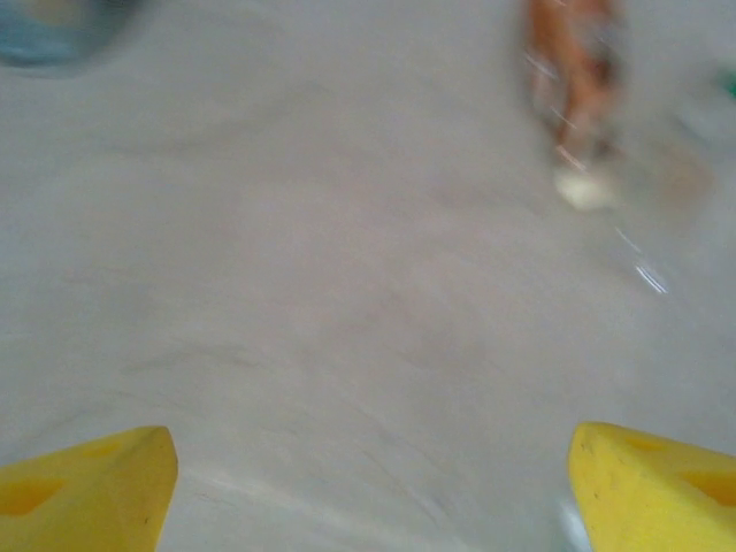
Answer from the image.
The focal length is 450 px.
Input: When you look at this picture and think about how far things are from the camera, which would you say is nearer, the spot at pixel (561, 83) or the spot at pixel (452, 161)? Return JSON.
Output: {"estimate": "spot at pixel (561, 83)"}
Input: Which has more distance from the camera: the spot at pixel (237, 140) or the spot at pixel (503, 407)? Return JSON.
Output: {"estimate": "spot at pixel (237, 140)"}
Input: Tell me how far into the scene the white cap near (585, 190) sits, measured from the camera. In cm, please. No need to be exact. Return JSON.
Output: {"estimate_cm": 31}
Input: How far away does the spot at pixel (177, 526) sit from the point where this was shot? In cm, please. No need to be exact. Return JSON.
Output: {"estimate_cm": 35}
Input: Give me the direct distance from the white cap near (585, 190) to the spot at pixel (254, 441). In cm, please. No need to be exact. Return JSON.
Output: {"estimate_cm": 30}
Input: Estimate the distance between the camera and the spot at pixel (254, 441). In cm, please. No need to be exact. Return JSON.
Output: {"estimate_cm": 35}
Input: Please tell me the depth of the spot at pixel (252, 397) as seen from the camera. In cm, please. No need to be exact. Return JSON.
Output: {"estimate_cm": 35}
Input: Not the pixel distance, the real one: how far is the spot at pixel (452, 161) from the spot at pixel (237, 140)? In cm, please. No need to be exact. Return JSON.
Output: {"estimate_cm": 18}
